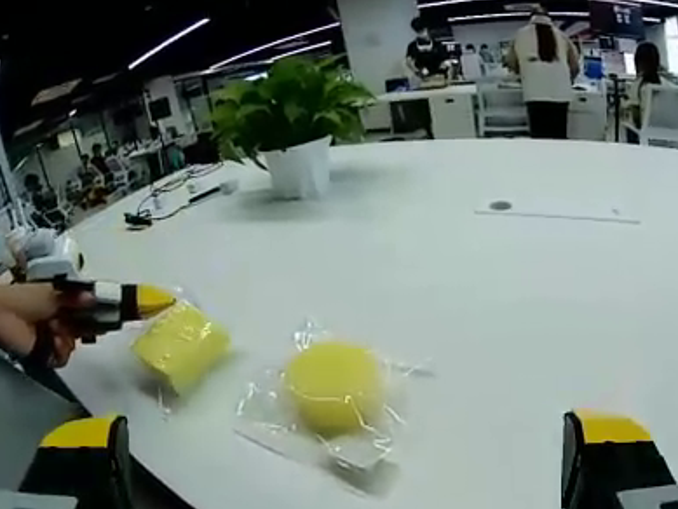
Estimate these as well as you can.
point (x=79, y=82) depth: 447 cm
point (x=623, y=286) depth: 33 cm
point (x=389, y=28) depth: 472 cm
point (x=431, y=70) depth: 391 cm
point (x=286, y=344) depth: 39 cm
